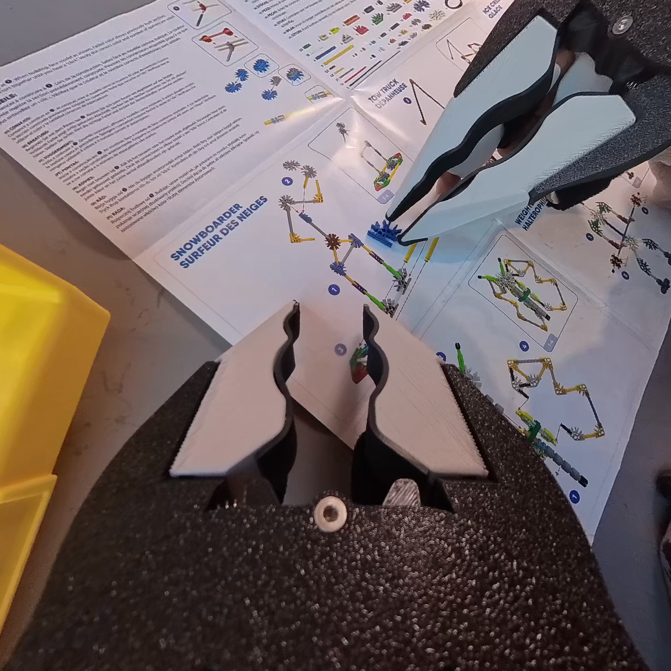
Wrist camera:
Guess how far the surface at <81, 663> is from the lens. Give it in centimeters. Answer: ~3.7 centimetres
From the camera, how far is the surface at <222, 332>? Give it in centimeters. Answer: ~14.9 centimetres
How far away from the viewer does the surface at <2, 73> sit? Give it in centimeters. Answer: ~16.4 centimetres
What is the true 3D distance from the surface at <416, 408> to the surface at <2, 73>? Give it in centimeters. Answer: ~28.9 centimetres
